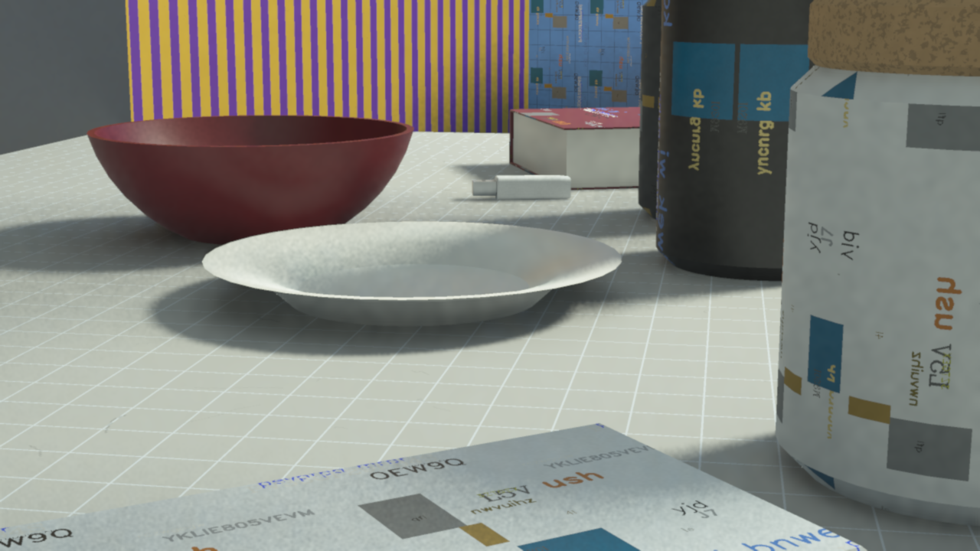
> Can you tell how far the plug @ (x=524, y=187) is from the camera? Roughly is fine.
71 centimeters
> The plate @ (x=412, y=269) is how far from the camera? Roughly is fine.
52 centimeters
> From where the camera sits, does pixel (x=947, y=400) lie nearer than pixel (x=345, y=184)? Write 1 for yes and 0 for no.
1
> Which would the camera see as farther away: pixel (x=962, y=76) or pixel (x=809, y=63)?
pixel (x=809, y=63)
